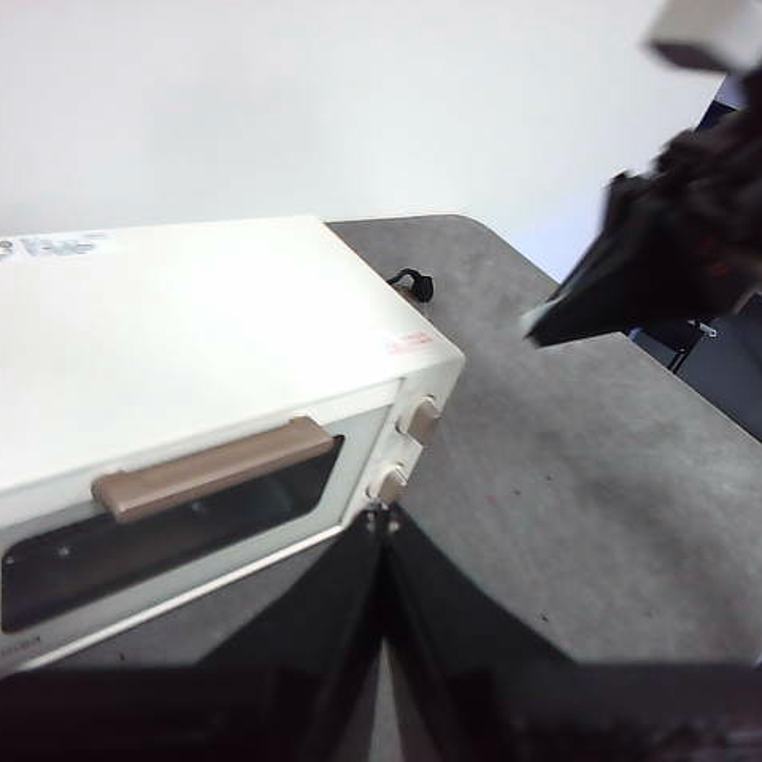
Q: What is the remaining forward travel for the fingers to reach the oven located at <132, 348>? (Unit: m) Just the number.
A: 0.29
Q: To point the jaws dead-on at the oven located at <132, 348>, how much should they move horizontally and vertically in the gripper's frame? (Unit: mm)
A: left 143 / down 55
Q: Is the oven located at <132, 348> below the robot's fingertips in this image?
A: no
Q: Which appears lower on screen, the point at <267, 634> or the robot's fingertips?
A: the point at <267, 634>
